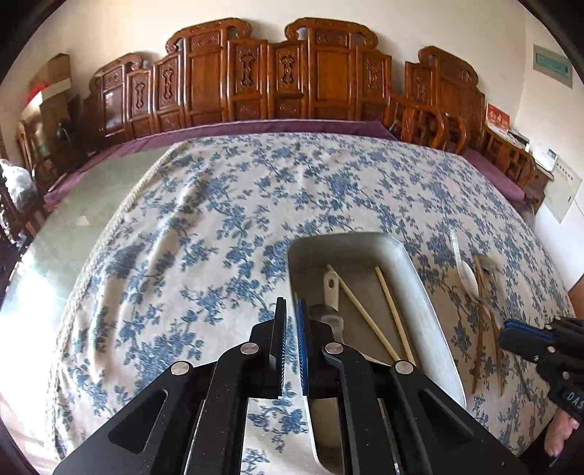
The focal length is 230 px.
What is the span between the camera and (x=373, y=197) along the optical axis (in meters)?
0.363

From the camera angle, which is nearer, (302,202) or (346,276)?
(346,276)

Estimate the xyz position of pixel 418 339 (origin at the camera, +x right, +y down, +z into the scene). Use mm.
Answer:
(123, 88, 181)

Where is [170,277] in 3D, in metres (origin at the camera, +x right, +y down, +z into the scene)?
(-0.149, 0.035, 0.247)

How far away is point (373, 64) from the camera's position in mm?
887

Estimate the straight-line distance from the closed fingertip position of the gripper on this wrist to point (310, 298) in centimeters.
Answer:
10.1

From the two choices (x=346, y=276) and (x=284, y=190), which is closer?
(x=346, y=276)

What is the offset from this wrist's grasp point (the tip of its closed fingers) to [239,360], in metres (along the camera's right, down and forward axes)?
(-0.019, 0.006, -0.058)

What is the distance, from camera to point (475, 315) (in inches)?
8.22

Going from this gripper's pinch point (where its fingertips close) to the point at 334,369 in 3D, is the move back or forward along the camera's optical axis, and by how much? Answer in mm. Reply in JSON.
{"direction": "back", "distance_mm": 59}

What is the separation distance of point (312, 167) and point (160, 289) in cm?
34.8

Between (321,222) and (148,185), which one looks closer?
(321,222)

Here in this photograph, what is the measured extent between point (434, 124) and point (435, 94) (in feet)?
1.995

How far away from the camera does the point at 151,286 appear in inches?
9.29

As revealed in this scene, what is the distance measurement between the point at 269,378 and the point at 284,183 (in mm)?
357

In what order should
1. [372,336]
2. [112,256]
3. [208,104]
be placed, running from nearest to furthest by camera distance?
1. [372,336]
2. [112,256]
3. [208,104]

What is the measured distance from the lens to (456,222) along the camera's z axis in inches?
13.11

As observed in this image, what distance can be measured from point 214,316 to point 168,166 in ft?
1.357

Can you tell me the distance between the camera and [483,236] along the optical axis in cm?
31.2

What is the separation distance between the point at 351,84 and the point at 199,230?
119.8cm

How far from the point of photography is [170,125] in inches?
41.71

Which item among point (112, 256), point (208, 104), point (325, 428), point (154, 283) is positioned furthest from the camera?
point (208, 104)

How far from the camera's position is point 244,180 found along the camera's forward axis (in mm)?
397

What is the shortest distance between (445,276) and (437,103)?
138.8cm

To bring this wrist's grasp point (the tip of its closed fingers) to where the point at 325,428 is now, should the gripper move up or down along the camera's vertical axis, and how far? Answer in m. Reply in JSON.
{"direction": "down", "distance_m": 0.109}

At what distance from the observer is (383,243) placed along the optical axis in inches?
8.97

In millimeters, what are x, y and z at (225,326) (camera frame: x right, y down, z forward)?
(-67, 78, 210)
